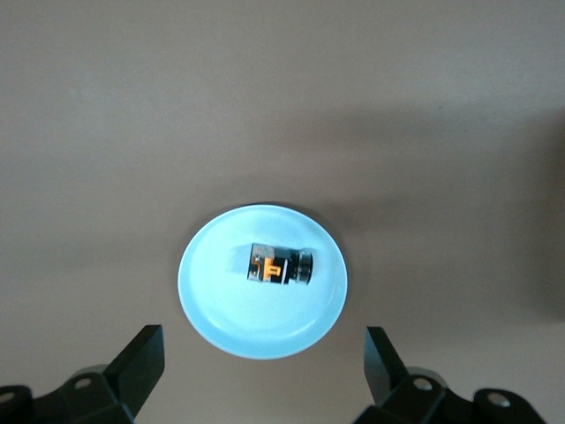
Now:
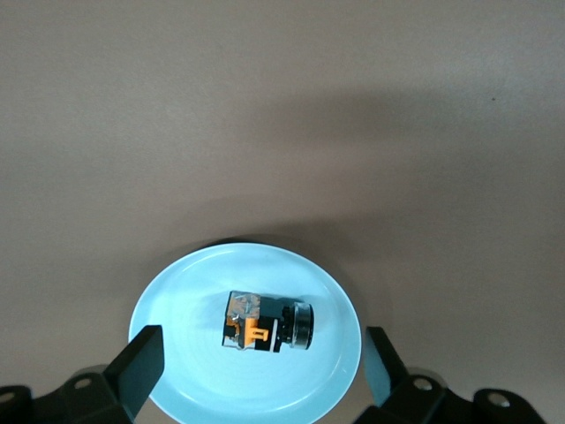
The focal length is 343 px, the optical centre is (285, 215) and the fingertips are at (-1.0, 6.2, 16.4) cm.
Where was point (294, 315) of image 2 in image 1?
[299, 260]
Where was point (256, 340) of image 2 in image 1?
[271, 275]
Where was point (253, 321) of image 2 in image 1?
[270, 260]
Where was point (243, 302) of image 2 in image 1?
[262, 250]
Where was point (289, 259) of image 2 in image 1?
[296, 219]
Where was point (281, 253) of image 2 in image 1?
[290, 215]
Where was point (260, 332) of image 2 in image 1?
[274, 269]
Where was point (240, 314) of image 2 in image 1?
[261, 255]
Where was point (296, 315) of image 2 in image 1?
[300, 260]
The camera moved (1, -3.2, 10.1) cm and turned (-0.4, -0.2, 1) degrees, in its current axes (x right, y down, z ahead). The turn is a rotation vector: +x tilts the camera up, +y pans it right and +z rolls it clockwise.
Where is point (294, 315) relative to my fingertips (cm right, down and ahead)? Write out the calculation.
Match in image 1: (299, 260)
Lens distortion: small
Without the rotation = (299, 260) rotated by (0.4, 0.2, -1) degrees = (301, 257)
Parallax in y = 257 − 315 = -58 px
Pixels from centre = 257 − 215 = 42 px
Depth = (focal length × move down − pixels from centre × move ahead) / parallax = (343 × (-3.2) − 42 × 10.1) / (-58) = (-1097.6 − 424.2) / (-58) = -1521.8 / (-58) = 26.2 cm
Right of the camera = (x − centre x) × depth / focal length = (294 − 285) × 26.2 / 343 = 0.7 cm
Down from the camera = (y − centre y) × depth / focal length = (315 − 215) × 26.2 / 343 = 7.6 cm
From the fingertips = (right, down, depth) − fingertips = (0.7, 7.6, 26.2) − (-1.0, 6.2, 16.4) = (1.7, 1.4, 9.8) cm
Would the fingertips close on that exact spot? no
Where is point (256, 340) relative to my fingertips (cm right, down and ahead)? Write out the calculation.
Match in image 1: (271, 275)
Lens distortion: small
Without the rotation = (271, 275) rotated by (0.4, 0.2, -1) degrees = (273, 273)
Parallax in y = 273 − 340 = -67 px
Pixels from centre = 273 − 215 = 58 px
Depth = (focal length × move down − pixels from centre × move ahead) / parallax = (343 × (-3.2) − 58 × 10.1) / (-67) = (-1097.6 − 585.8) / (-67) = -1683.4 / (-67) = 25.1 cm
Right of the camera = (x − centre x) × depth / focal length = (256 − 285) × 25.1 / 343 = -2.1 cm
Down from the camera = (y − centre y) × depth / focal length = (340 − 215) × 25.1 / 343 = 9.1 cm
From the fingertips = (right, down, depth) − fingertips = (-2.1, 9.1, 25.1) − (-1.0, 6.2, 16.4) = (-1.1, 2.9, 8.7) cm
Would the fingertips close on that exact spot? no
